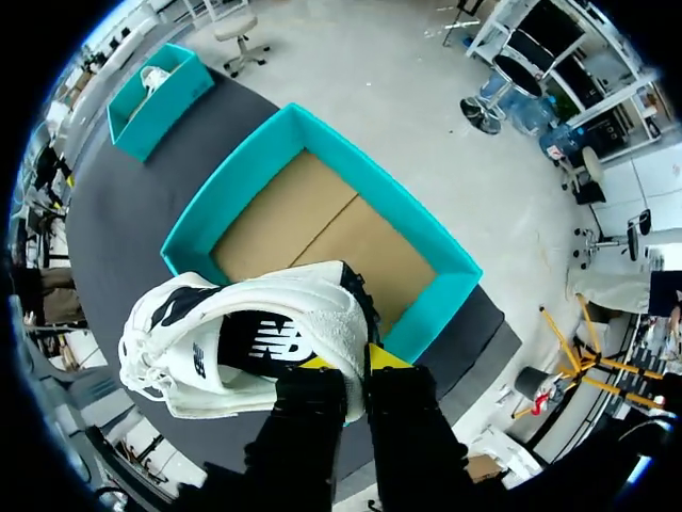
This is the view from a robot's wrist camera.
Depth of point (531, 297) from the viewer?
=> 50.0 inches
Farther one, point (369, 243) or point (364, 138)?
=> point (364, 138)
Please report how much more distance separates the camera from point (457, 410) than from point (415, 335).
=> 4.2 inches
